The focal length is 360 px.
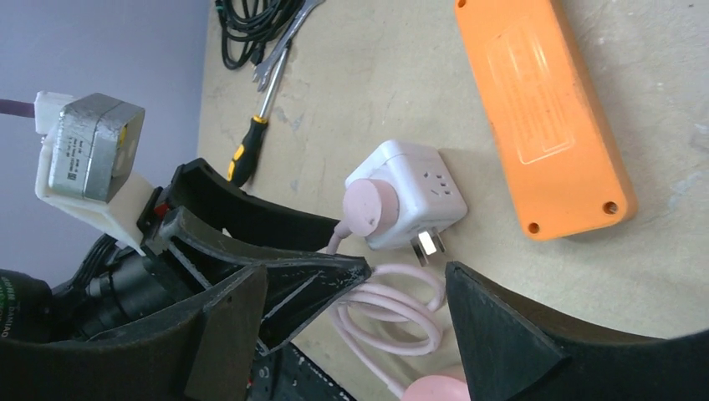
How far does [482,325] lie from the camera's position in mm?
106

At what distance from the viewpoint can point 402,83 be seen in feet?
0.979

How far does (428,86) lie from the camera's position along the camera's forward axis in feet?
0.915

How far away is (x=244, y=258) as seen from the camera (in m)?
0.188

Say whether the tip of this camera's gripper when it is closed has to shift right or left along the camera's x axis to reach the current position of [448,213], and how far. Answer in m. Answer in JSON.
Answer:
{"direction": "right", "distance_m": 0.058}

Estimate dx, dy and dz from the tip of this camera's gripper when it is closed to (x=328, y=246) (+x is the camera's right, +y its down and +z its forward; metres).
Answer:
(-0.023, 0.005, 0.128)

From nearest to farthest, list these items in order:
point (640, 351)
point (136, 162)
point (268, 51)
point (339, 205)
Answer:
1. point (640, 351)
2. point (339, 205)
3. point (268, 51)
4. point (136, 162)

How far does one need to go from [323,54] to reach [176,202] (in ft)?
0.779

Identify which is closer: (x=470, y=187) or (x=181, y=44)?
(x=470, y=187)

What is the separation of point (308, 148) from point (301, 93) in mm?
64

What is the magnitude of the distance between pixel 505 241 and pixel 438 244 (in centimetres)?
4.2

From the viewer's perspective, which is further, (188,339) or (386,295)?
(386,295)

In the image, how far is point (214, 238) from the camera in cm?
18.7

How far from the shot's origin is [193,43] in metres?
0.631

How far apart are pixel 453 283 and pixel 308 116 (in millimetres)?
302

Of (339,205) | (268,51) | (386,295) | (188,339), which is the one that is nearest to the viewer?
(188,339)

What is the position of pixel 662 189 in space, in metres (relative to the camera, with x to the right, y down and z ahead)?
(0.147, -0.008, 0.175)

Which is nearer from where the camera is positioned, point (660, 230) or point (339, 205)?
point (660, 230)

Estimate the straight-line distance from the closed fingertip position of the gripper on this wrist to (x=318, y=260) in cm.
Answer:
7.0

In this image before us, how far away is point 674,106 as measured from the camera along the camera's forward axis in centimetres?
17.2

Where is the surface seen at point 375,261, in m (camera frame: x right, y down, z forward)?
(0.013, 0.049, 0.318)

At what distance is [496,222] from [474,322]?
13.9 centimetres

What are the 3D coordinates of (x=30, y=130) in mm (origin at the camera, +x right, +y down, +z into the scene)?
(-486, -110, 527)

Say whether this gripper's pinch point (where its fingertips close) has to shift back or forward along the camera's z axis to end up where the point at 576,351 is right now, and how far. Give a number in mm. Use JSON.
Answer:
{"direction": "back", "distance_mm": 87}

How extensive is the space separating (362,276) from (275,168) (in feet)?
0.856

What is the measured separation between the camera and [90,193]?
162 mm

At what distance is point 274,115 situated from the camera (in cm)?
45.0
